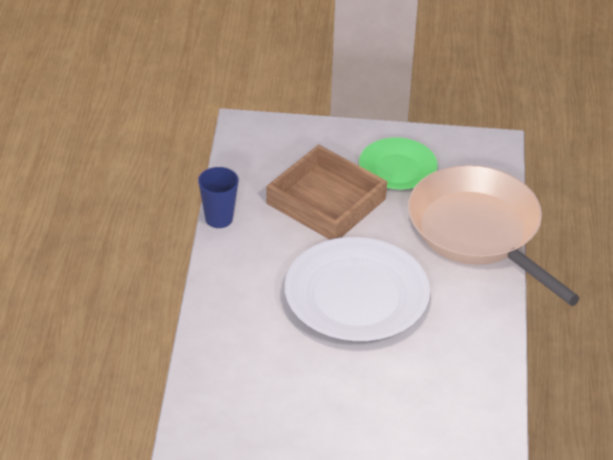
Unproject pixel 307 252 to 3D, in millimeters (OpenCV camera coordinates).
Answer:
(3, 40, 2957)

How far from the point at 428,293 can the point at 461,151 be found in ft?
1.350

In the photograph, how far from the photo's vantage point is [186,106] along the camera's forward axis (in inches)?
180.78

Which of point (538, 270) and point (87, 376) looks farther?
point (87, 376)

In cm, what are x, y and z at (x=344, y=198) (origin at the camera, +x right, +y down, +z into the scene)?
(7.0, -5.7, 309.0)

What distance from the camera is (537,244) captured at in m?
4.229

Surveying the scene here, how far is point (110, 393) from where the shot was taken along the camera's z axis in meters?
3.840

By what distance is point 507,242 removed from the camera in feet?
9.886

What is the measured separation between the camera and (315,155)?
313.0 centimetres

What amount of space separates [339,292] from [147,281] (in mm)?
1271

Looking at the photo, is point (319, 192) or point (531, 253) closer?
point (319, 192)

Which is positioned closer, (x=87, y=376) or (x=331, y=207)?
(x=331, y=207)

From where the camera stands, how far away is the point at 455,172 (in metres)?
3.099

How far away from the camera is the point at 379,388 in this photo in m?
2.761

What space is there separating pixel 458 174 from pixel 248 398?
2.107ft

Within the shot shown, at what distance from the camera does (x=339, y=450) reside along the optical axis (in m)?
2.664

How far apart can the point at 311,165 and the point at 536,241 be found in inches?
49.18
